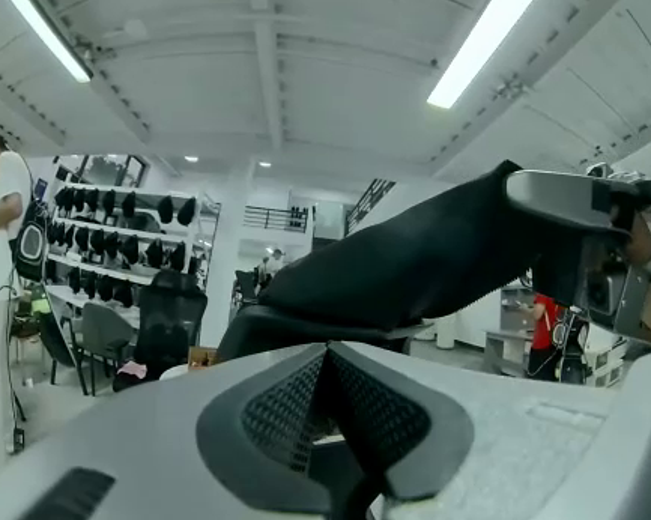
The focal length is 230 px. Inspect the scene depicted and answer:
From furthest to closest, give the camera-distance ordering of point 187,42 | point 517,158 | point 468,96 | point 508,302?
point 508,302, point 517,158, point 468,96, point 187,42

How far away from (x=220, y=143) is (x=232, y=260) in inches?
59.33

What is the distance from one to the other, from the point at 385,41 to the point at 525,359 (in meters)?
3.721

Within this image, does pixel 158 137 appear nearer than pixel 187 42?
No

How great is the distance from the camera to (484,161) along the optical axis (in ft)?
8.099

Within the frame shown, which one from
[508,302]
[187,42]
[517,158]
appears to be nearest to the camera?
[187,42]

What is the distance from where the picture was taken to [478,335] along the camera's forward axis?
3.196 m

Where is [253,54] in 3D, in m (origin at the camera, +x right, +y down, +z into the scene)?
(-0.607, -1.656, 1.365)

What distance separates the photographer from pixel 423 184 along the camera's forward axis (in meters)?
2.872

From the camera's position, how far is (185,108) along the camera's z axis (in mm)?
2005

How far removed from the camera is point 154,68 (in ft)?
4.533

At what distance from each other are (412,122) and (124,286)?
10.962 feet

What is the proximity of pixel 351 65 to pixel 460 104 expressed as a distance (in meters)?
1.118

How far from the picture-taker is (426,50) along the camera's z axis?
118.3 cm

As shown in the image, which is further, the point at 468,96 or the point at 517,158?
the point at 517,158

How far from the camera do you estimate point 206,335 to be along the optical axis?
86.94 inches

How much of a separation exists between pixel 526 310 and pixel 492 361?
84.1 centimetres

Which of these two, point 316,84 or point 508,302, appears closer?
point 316,84

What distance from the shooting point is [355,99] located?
1.824m

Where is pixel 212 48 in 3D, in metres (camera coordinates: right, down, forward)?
(-0.948, -1.696, 1.274)

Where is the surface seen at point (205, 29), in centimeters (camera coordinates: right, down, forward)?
(-94.2, -171.8, 108.2)

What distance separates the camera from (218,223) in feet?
7.756

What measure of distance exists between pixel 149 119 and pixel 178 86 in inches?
34.55
